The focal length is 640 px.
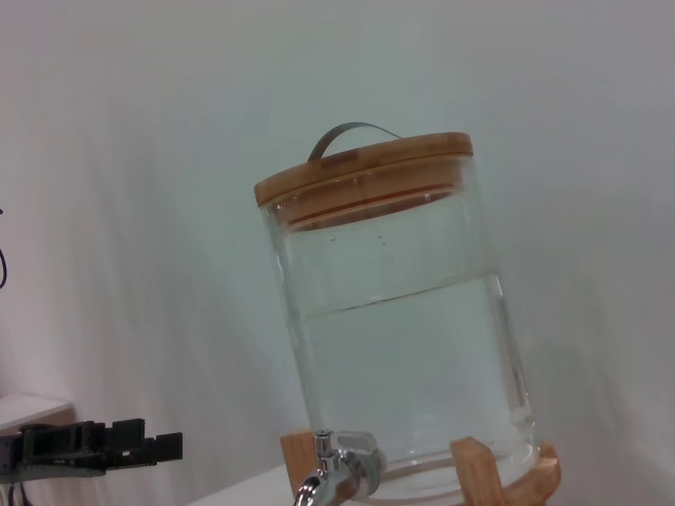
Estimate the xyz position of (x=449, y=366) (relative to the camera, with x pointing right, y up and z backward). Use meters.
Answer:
(0.063, -0.066, -0.387)

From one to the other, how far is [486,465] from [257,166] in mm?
559

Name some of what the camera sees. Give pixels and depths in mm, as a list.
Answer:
- round wooden lid (363, 166): 381 mm

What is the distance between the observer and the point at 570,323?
52.8cm

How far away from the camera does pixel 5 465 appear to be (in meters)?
0.399

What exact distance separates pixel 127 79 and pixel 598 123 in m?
0.796

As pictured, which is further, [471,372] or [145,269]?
[145,269]

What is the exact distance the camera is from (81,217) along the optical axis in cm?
126.3

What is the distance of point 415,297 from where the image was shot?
1.281 ft

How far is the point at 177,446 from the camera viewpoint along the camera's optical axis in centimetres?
43.8

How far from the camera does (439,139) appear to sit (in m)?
0.392

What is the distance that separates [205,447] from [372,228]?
791mm

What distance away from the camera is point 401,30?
2.009 feet

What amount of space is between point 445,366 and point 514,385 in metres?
0.048

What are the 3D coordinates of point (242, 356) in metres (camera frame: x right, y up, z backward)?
(-0.150, -0.147, -0.934)

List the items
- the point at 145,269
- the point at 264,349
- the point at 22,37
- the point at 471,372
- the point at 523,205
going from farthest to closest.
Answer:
the point at 22,37
the point at 145,269
the point at 264,349
the point at 523,205
the point at 471,372

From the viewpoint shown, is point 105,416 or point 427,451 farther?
point 105,416

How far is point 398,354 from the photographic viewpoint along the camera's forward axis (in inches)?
15.37
